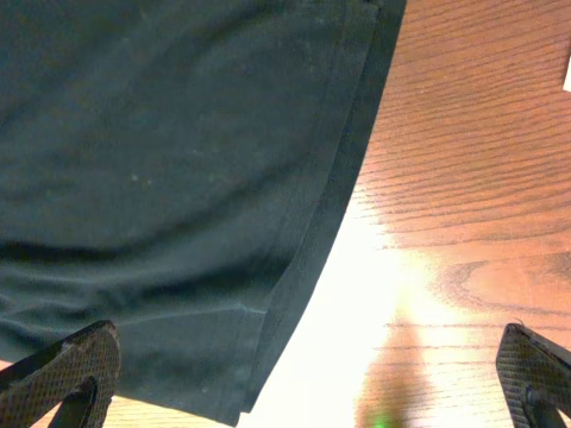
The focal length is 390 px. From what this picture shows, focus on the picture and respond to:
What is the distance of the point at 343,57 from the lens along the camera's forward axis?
0.784 ft

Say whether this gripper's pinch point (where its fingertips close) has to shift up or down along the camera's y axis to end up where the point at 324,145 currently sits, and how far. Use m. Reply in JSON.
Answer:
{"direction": "up", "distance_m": 0.081}

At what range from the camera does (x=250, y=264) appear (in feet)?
0.985

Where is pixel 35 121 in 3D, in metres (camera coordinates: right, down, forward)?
(-0.183, -0.067, 0.290)

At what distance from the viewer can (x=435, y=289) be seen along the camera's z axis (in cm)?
28.3

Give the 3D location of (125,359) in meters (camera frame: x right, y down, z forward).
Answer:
(-0.145, 0.132, 0.358)

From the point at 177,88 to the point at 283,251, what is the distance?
137 millimetres

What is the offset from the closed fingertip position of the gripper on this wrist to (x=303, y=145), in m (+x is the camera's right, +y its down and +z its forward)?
(0.008, -0.081, 0.168)

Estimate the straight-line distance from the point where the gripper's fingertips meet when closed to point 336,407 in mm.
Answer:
285

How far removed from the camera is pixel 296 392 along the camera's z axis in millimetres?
343

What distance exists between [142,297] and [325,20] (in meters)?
0.252

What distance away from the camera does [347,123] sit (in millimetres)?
252

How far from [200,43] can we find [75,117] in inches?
4.30

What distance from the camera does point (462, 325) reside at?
0.289 m

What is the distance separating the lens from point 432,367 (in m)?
0.308

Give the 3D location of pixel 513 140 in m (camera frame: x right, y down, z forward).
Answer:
(0.145, -0.047, 0.236)

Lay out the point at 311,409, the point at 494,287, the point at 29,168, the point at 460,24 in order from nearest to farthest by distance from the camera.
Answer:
the point at 460,24
the point at 494,287
the point at 29,168
the point at 311,409

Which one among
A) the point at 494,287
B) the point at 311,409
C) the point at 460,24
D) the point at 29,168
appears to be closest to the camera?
the point at 460,24

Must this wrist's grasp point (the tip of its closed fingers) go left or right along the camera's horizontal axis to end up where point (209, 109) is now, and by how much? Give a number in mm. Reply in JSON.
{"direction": "left", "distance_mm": 56}

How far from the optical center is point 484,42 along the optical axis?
221mm

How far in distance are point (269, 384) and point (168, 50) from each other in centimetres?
28.2

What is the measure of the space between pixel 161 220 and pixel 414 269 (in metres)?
0.194

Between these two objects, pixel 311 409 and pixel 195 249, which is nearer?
pixel 195 249

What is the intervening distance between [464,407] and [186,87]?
335 mm

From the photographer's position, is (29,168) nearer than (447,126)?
No

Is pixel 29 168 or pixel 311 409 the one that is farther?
pixel 311 409

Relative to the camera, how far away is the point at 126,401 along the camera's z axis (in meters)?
0.387
